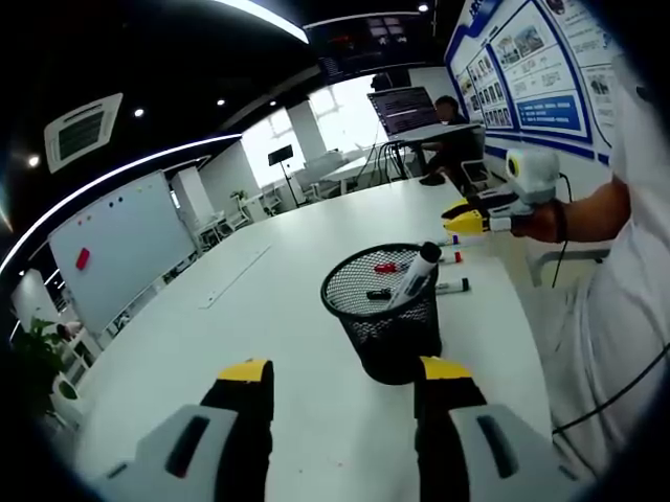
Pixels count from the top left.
Q: How far is the spot at (289, 206) from the pen holder seen at (385, 319)?
A: 207.6 inches
B: 332.6 inches
A: A
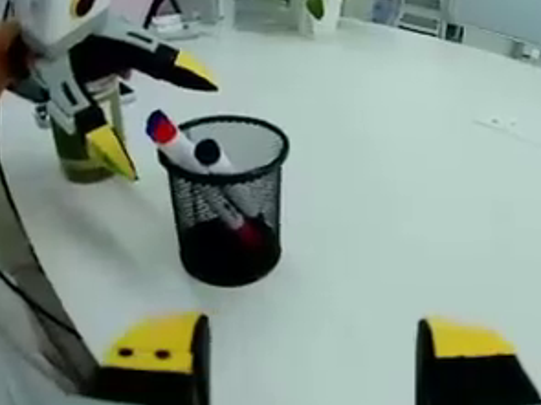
Q: How far is the spot at (488, 360) from the spot at (376, 182)?
A: 3.7 inches
B: 1.9 inches
C: 12.9 inches
D: 6.9 inches
A: C
